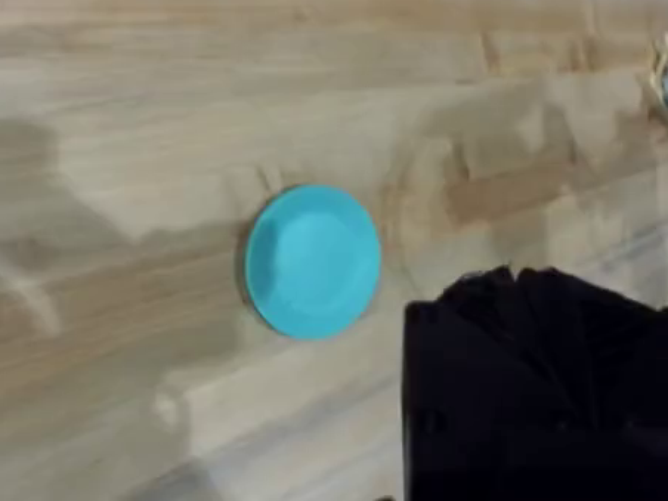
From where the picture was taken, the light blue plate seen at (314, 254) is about 40.2 centimetres away.
